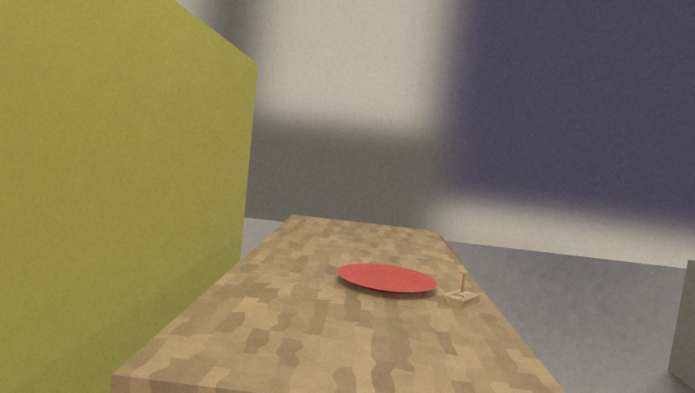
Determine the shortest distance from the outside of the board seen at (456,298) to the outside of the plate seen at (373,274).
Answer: 25 millimetres.
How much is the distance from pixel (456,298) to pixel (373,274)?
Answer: 214 millimetres.
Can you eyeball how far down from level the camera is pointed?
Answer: 6 deg.
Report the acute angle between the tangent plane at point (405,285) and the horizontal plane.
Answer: 0 deg.
